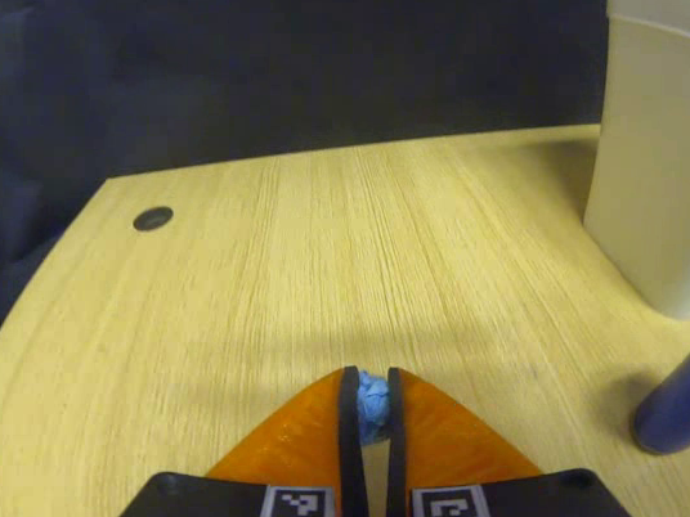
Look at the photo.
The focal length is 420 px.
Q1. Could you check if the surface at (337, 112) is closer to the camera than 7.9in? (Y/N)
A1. N

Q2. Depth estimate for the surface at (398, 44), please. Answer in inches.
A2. About 13.9in

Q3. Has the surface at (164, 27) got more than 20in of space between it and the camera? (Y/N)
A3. N

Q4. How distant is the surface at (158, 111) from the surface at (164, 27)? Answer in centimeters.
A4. About 10.4cm

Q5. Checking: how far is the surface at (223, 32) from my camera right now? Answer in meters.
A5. About 0.325m

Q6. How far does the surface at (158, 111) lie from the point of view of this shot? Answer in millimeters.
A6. About 382mm

